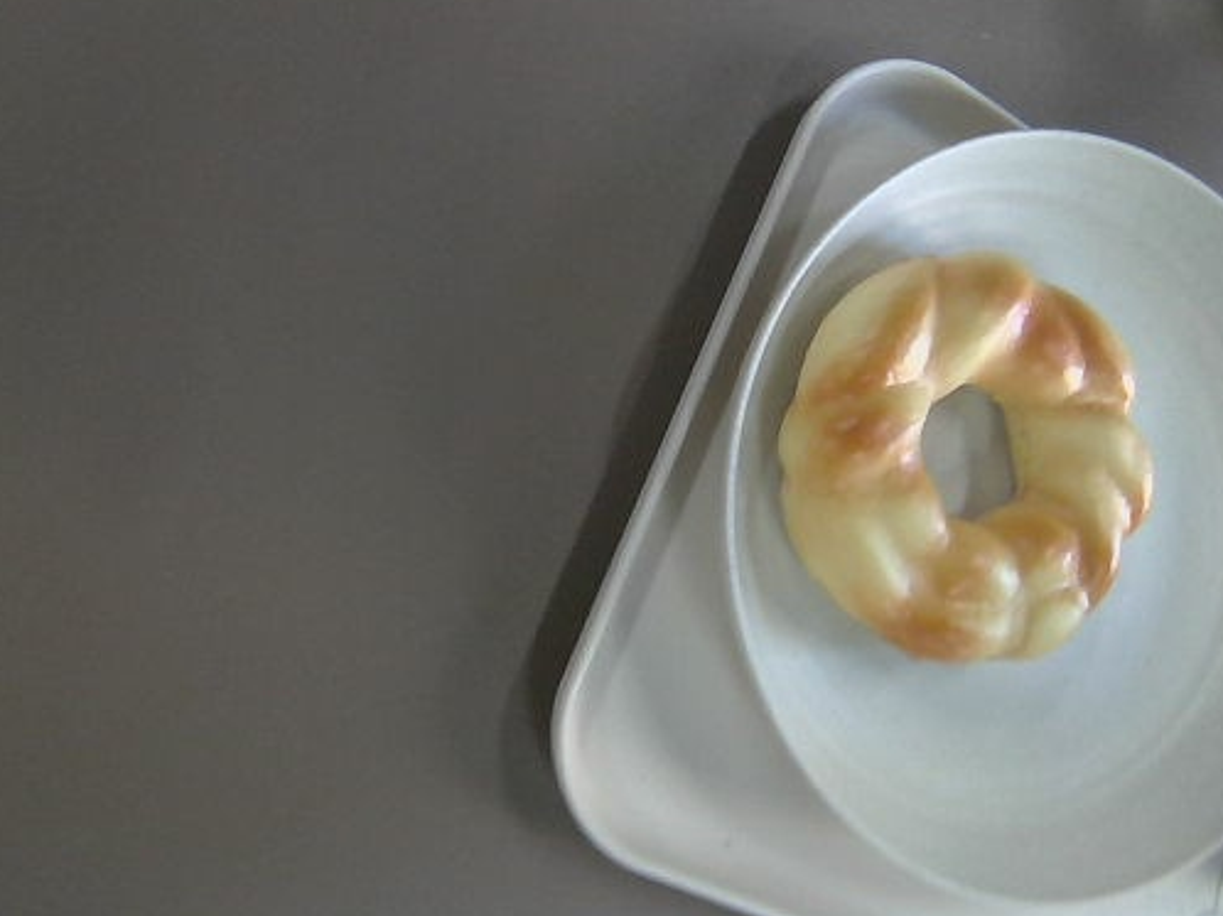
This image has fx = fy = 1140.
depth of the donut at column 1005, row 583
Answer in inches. 12.3
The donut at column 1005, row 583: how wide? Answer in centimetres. 10.8
